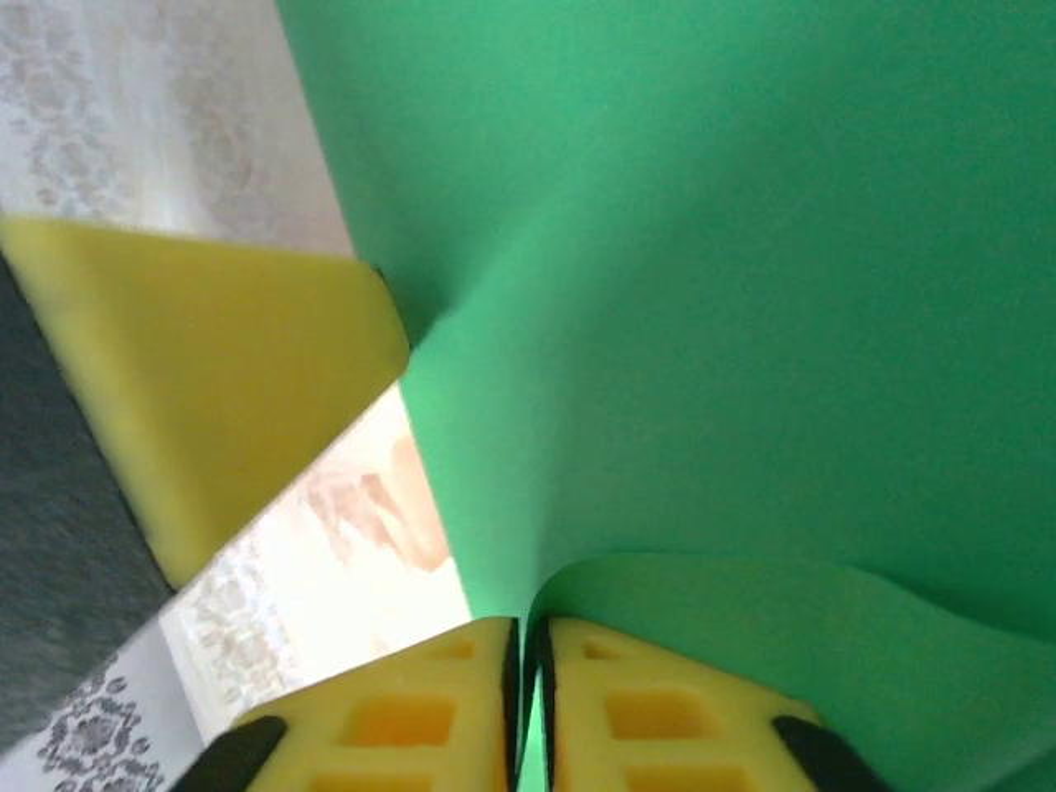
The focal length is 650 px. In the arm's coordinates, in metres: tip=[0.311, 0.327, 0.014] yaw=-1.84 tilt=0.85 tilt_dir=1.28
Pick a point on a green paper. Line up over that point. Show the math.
Green paper: at (713, 256)
Where the gripper would land: (535, 646)
Gap right in the picture ≈ 0.021 m
Gap up in the picture ≈ 0.059 m
Picture right, in the arm's axes = (cos(yaw), sin(yaw)) = (cos(-1.84), sin(-1.84)) = (-0.266, -0.964)
Picture up, in the arm's axes = (-sin(yaw), cos(yaw)) = (0.964, -0.266)
Move = gap right × picture right + gap up × picture up = 0.021 × (-0.266, -0.964) + 0.059 × (0.964, -0.266) = (0.051, -0.036) m
Target = tip + move = (0.311, 0.327) + (0.051, -0.036) = (0.362, 0.291) m
Length of the move = √(0.051² + (-0.036)²) = 0.062 m
Lined up before the move (within 0.02 m)? 0.062 ≥ 0.02, so no
